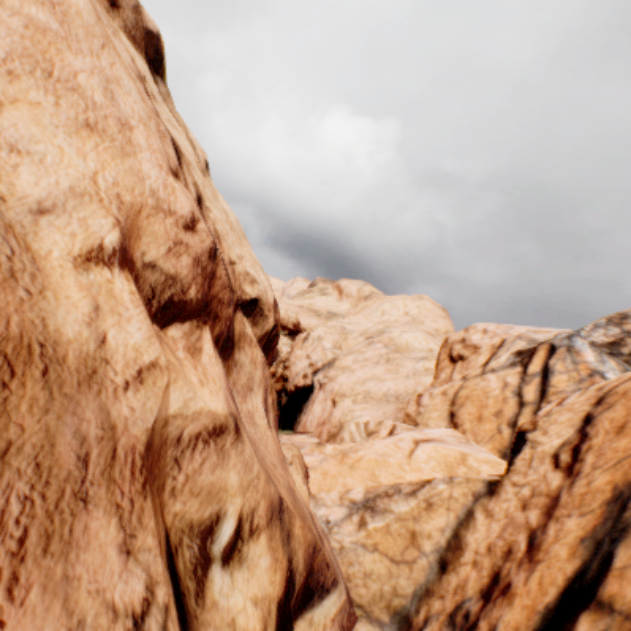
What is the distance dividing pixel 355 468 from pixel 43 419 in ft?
73.4

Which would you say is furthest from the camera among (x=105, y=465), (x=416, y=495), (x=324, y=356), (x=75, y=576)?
(x=324, y=356)

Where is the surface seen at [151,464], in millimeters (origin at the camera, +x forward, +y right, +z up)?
(3697, -1243, -1112)

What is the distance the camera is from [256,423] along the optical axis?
7.26 m

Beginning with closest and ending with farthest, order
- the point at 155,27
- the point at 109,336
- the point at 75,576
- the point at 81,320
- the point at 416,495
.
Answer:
the point at 75,576 → the point at 81,320 → the point at 109,336 → the point at 155,27 → the point at 416,495

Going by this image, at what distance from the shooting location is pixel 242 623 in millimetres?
4458

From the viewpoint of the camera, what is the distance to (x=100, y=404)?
3230 mm

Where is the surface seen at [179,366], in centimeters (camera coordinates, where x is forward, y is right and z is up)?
(458, -127, -47)

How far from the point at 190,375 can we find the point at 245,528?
5.09 feet

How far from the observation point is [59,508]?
8.66ft

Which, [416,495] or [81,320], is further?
[416,495]

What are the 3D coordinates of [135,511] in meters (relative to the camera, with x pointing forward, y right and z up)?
(3.26, -1.20, -1.29)

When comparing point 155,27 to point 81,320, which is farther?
point 155,27

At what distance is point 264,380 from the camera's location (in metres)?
8.19

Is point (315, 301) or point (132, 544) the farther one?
point (315, 301)

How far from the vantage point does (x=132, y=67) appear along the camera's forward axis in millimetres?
7014

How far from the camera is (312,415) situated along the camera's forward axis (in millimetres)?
35877

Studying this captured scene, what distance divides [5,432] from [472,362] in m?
30.6

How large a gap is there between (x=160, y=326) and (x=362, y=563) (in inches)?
563

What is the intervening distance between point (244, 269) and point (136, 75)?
356 centimetres

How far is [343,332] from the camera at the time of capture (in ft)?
140

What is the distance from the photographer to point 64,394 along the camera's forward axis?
2.90 meters

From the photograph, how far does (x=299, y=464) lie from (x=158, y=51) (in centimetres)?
1583
